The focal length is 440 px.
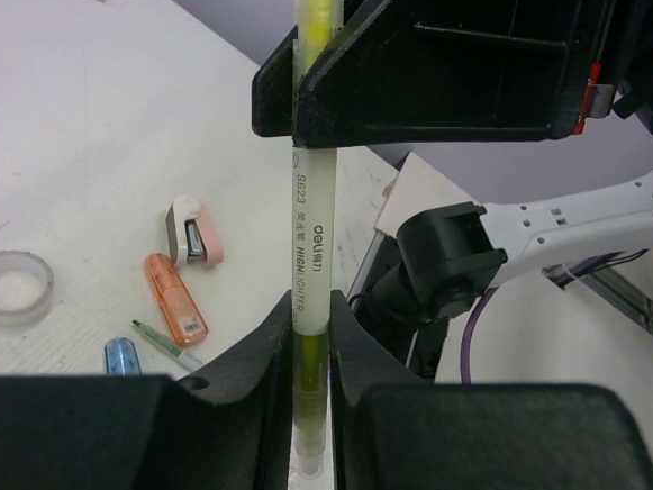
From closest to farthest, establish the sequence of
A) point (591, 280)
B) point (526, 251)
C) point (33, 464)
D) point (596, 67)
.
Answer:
point (33, 464) → point (596, 67) → point (526, 251) → point (591, 280)

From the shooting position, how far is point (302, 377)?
117mm

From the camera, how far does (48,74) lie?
43.6 centimetres

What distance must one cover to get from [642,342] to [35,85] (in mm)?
927

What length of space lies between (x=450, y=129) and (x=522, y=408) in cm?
8.7

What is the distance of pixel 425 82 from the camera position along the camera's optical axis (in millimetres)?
101

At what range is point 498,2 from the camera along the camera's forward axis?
0.110 metres

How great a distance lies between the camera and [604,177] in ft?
1.980

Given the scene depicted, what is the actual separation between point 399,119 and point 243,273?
33.8 centimetres

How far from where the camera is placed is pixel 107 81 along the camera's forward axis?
46.7cm

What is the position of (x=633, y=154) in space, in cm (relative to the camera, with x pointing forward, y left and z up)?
(57.4, -41.0, 12.1)

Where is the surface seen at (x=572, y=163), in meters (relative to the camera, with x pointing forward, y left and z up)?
(0.607, -0.346, 0.115)

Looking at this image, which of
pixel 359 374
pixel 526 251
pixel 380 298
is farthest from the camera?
pixel 380 298

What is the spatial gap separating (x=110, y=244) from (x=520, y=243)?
13.59 inches

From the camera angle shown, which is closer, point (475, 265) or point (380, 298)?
point (475, 265)

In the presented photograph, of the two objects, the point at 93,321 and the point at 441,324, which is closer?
the point at 93,321

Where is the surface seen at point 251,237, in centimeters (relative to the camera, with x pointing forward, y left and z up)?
(44.7, 7.6, 0.7)

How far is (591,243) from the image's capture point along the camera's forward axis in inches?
14.66

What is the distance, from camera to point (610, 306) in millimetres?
736

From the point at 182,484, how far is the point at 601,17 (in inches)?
5.33

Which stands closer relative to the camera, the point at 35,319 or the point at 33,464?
the point at 33,464

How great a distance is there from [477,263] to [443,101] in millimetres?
265

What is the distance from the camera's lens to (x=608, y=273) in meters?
0.799
